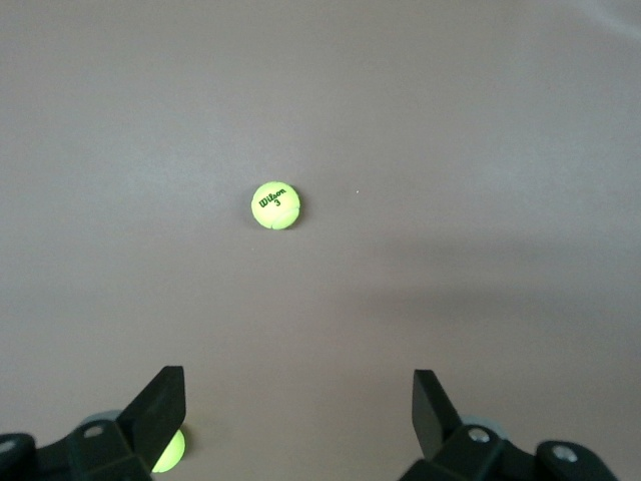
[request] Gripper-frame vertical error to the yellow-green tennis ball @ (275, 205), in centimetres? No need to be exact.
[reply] Up: 8 cm.
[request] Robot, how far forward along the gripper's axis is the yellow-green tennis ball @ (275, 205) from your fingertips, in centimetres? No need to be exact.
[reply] Around 38 cm.
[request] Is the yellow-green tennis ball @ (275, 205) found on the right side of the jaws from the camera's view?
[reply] No.
